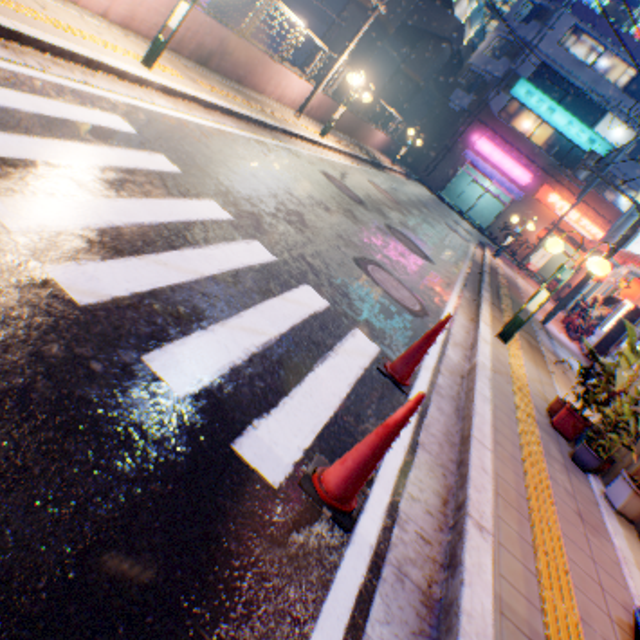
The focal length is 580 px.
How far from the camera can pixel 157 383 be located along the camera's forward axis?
3.31m

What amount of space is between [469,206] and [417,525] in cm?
4269

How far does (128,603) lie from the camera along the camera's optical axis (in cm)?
224

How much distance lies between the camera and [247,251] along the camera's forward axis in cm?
592

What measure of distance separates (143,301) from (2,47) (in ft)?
13.0

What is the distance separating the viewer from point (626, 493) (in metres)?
6.38

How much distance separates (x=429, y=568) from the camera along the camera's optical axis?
3666 millimetres

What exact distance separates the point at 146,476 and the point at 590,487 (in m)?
5.52

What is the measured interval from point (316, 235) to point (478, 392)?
10.6 ft

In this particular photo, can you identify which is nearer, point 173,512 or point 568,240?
point 173,512

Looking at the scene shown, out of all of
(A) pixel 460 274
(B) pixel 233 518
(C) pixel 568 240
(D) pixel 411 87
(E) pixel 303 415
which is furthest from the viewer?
(C) pixel 568 240

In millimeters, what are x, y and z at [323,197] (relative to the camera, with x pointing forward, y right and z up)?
(11142, 74, 2450)

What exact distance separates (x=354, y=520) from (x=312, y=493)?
30 cm

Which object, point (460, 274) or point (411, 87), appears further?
point (411, 87)

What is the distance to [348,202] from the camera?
12.6 meters

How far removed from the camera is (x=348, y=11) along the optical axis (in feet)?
76.3

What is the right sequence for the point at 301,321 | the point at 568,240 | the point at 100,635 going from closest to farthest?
the point at 100,635 < the point at 301,321 < the point at 568,240

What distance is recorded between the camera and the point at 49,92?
5.69 metres

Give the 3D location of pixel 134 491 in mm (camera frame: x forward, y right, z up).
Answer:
(2634, -807, -727)

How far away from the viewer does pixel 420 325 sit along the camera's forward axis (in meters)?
8.24

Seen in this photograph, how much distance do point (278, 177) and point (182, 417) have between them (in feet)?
23.8

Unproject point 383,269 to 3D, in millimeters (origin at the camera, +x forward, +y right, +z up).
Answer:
(9506, 1049, 874)

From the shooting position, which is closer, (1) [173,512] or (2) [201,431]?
(1) [173,512]
